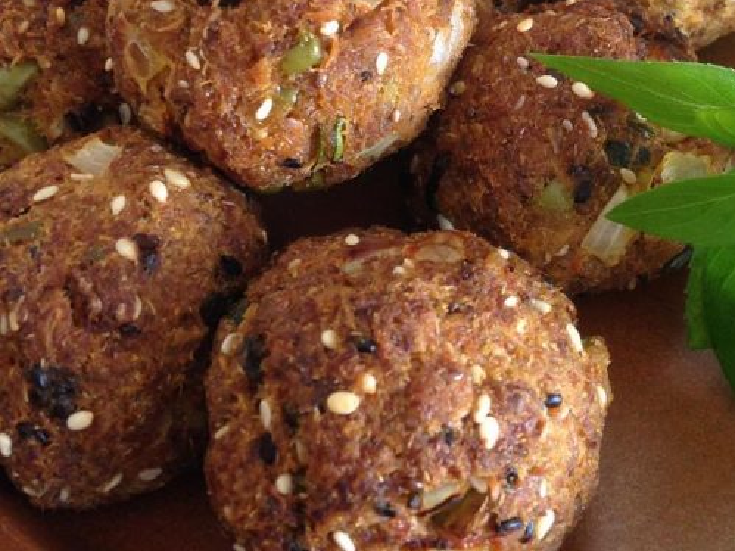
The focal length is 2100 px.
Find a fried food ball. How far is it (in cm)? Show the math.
Pixel: (405, 422)
Edges: (211, 407), (600, 433)
Span in pixels = sqrt((600 - 211)**2 + (433 - 407)**2) = 390 px
Real span ~ 4.5 cm
Distance from the camera = focal length * real span / span in pixels = 2100 * 4.5 / 390 = 24.2 cm
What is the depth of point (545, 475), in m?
0.24
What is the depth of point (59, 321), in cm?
25.0
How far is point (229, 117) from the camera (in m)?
0.26
